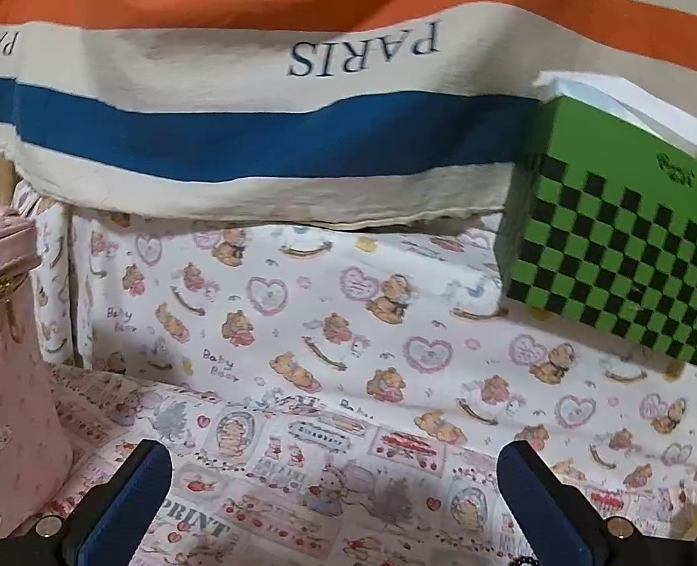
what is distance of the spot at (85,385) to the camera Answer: Somewhere near 28.1 cm.
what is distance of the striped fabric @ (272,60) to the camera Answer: Somewhere near 27.6 cm.
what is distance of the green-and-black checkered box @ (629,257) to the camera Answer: Somewhere near 19.9 cm.
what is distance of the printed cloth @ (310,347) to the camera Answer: Somewhere near 31.1 cm.
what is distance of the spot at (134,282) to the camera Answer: Somewhere near 34.3 cm.
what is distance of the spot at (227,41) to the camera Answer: Somewhere near 25.8 cm.
